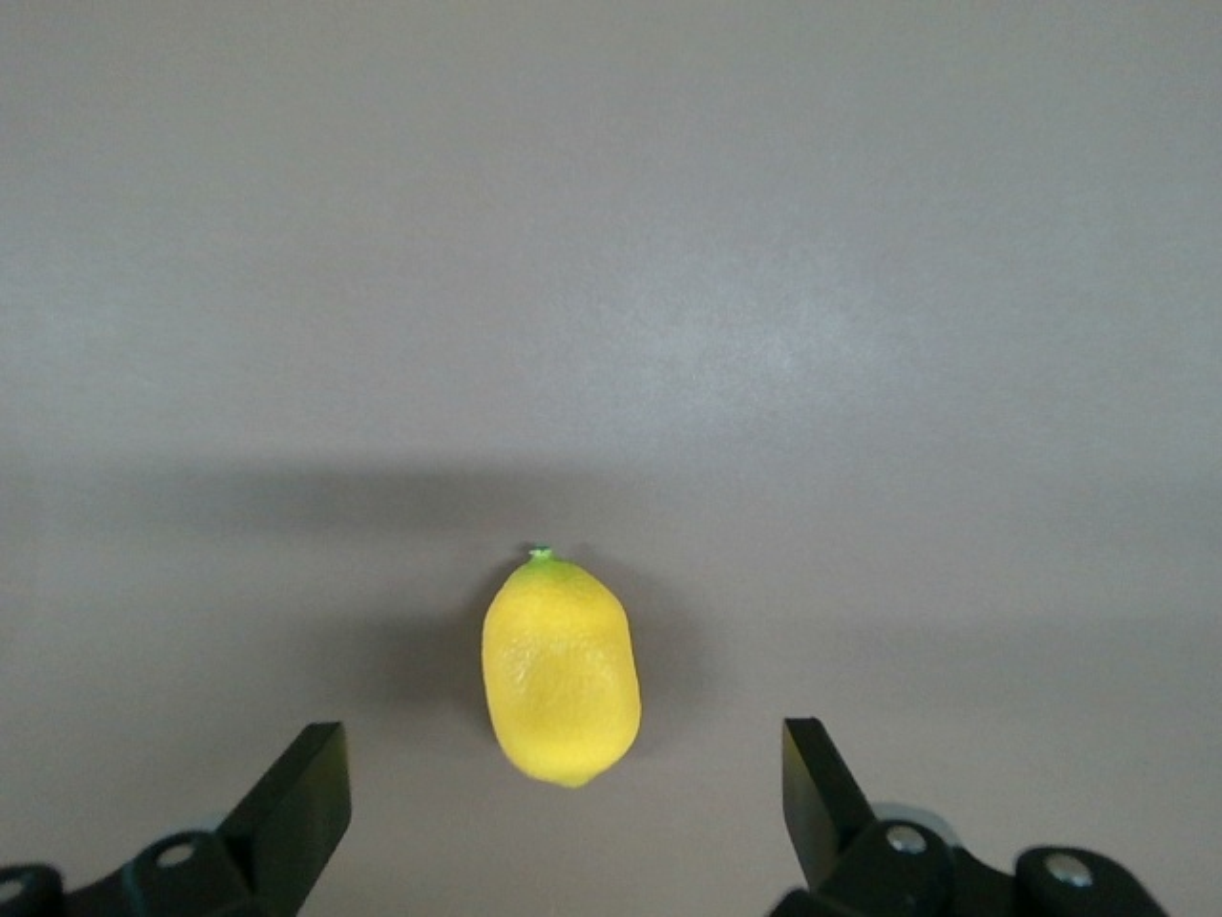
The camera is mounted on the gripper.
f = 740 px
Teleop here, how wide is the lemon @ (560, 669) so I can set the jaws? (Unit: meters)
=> 0.056 m
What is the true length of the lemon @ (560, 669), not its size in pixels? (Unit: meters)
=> 0.089 m
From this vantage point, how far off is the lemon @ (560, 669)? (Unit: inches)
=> 10.0 in
